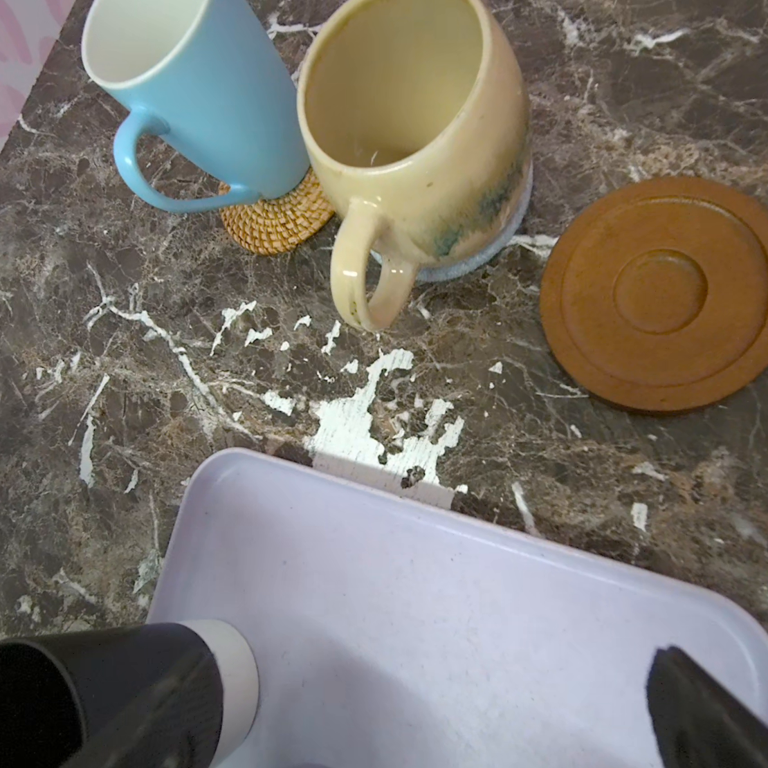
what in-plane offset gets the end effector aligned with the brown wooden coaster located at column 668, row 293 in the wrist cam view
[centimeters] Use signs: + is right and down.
[11.6, -3.4]

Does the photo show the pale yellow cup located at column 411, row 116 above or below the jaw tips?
above

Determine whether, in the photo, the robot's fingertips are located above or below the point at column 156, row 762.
above

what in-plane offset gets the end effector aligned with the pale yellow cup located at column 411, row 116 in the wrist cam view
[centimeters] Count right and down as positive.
[-0.6, -10.5]

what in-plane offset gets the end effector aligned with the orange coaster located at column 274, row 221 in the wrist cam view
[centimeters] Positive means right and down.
[-10.1, -5.1]

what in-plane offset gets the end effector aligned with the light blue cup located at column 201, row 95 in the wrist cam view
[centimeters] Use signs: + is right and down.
[-11.0, -11.3]

